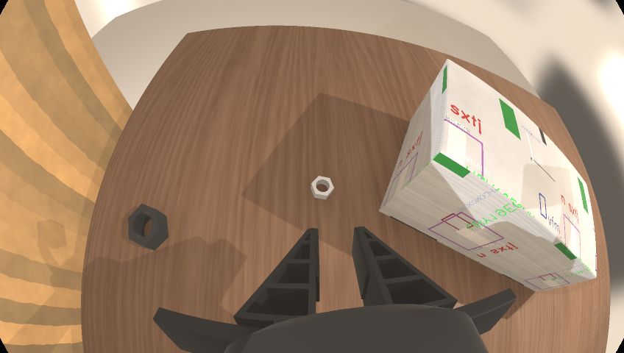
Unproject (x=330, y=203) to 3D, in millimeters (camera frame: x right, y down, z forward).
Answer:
(15, 22, 177)

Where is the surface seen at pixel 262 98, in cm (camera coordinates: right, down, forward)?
(-5.4, -8.6, 22.5)

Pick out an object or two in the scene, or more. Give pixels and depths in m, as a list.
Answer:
- box (492, 186): 0.090 m
- nut (324, 182): 0.180 m

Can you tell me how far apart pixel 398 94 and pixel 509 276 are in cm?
25.5

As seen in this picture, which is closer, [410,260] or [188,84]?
[410,260]

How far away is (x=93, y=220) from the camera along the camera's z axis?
5.56 inches

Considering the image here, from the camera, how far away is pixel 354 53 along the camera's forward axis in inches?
11.30

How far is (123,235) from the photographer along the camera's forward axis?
0.466 ft

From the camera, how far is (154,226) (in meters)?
0.136

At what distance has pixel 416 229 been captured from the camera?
0.169 meters

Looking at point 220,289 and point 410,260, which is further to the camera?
point 410,260

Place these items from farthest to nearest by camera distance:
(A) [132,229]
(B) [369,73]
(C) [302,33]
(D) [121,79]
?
(D) [121,79], (C) [302,33], (B) [369,73], (A) [132,229]

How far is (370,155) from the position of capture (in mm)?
202

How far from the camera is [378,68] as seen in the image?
0.275 m

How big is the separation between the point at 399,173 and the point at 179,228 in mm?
185

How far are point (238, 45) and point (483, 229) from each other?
36.8 cm

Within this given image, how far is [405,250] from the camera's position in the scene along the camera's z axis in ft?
0.533

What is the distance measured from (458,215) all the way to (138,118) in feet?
1.100
